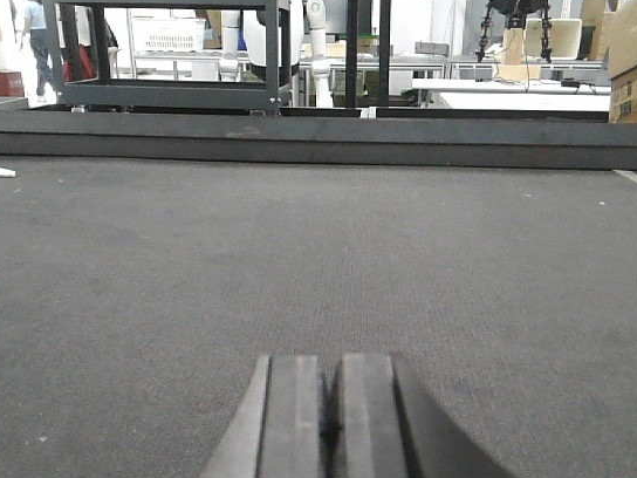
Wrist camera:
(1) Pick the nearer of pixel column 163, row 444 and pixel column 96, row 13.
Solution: pixel column 163, row 444
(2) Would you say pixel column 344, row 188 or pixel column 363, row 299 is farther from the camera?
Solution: pixel column 344, row 188
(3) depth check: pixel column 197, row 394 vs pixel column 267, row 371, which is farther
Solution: pixel column 197, row 394
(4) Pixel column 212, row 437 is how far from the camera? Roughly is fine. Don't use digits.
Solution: thirty-four centimetres
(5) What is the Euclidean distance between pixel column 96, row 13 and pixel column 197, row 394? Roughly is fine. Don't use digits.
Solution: one hundred eighty-three centimetres
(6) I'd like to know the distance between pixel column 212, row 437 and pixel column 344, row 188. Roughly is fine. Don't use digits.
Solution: fifty-seven centimetres
